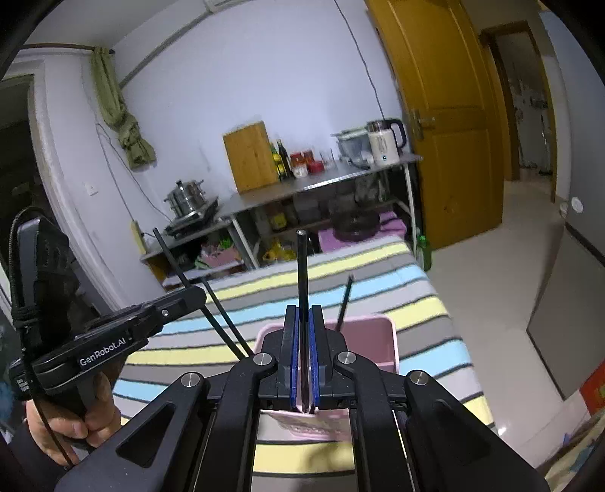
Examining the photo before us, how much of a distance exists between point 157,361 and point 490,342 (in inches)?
53.05

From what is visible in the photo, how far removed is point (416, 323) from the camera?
0.34 metres

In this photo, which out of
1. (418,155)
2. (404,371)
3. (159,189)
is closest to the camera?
(404,371)

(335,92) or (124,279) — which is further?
(335,92)

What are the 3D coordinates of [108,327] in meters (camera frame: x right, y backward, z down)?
(-0.101, -0.087, 0.039)

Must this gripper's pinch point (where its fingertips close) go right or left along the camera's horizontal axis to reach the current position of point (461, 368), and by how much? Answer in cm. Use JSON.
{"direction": "right", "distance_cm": 22.3}

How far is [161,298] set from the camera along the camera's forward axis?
0.15 m

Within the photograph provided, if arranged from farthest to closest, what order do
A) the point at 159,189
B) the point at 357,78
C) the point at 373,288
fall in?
the point at 159,189 → the point at 357,78 → the point at 373,288

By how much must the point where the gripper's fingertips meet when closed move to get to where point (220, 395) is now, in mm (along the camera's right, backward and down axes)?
(-27, 66, 10)

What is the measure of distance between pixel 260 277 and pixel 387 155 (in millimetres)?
931

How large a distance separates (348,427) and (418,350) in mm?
170

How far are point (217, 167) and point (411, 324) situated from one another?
161.0 centimetres

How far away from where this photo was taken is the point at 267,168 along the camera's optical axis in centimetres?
147.8

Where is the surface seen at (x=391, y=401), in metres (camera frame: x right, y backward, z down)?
(0.031, -0.063, 0.050)

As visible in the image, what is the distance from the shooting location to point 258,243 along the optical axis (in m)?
1.57

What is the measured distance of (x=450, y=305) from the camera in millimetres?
1093

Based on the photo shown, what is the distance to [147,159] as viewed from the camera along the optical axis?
1.39 m

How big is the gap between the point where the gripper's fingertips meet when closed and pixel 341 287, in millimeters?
367

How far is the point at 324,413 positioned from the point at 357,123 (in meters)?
1.65

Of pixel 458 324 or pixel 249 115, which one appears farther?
pixel 249 115

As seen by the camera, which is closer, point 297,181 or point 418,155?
point 418,155

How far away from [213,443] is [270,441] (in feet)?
0.98

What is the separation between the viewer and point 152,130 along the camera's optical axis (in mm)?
1332

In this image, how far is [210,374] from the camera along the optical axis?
0.38m

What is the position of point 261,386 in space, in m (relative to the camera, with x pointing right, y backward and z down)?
(-0.013, -0.068, 0.044)

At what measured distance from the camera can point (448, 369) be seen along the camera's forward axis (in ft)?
0.81

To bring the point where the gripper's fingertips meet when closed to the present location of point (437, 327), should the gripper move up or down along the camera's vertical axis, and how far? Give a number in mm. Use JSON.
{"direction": "down", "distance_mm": 82}
